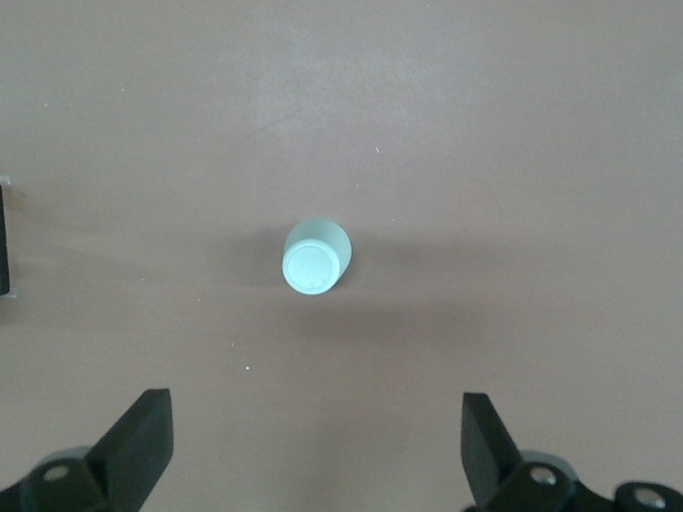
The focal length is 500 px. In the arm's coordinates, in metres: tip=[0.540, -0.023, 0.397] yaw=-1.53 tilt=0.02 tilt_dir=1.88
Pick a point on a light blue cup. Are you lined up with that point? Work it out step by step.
Light blue cup: pixel (319, 247)
Where the gripper would land: (349, 234)
Gap right in the picture ≈ -0.028 m
Gap up in the picture ≈ -0.001 m
Picture right, in the arm's axes = (cos(yaw), sin(yaw)) = (cos(-1.53), sin(-1.53)) = (0.041, -0.999)
Picture up, in the arm's axes = (-sin(yaw), cos(yaw)) = (0.999, 0.041)
Move = gap right · picture right + gap up · picture up = -0.028 · (0.041, -0.999) + (-0.001) · (0.999, 0.041) = (-0.002, 0.028) m
New position = tip + move = (0.540, -0.023) + (-0.002, 0.028) = (0.538, 0.005) m
Length of the move = √((-0.002)² + 0.028²) = 0.028 m
Lined up (within 0.02 m)? 0.028 ≥ 0.02, so no
